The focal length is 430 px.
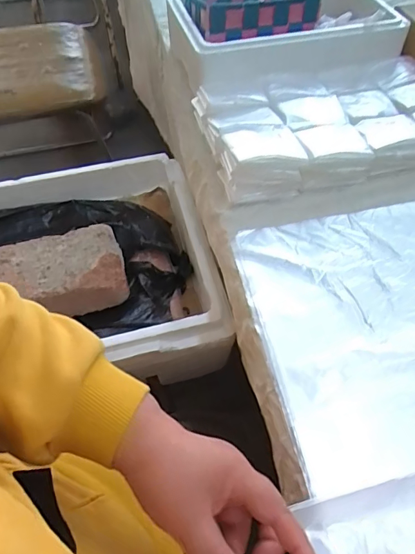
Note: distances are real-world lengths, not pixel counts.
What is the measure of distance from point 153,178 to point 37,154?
37.25 inches

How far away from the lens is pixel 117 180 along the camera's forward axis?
65.6cm

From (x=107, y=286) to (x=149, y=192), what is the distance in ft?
0.707

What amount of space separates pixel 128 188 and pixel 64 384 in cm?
42.0

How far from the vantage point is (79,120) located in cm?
134.6

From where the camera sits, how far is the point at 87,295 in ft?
1.688

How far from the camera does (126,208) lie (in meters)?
0.624

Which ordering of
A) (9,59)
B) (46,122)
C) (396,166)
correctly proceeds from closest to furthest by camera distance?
1. (396,166)
2. (9,59)
3. (46,122)

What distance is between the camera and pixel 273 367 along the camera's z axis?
1.275 ft

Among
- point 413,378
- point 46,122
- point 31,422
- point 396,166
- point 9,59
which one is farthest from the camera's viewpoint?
point 46,122

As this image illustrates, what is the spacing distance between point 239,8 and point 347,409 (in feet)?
1.762

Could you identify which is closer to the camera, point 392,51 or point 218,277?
point 218,277

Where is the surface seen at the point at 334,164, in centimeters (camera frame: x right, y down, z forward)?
(14.8, -13.0, 49.8)

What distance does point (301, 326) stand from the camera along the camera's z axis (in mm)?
408

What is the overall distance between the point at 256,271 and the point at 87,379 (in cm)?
21.0

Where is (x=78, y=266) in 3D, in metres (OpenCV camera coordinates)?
(-0.156, -0.013, 0.524)

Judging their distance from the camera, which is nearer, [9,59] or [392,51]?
[392,51]

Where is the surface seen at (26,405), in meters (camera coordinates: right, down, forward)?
(-0.124, 0.088, 0.299)

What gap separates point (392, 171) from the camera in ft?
1.746

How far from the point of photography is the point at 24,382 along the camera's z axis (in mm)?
303

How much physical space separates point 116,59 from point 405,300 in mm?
1473

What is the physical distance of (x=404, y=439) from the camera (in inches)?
13.84

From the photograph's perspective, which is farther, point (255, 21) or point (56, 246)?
point (255, 21)
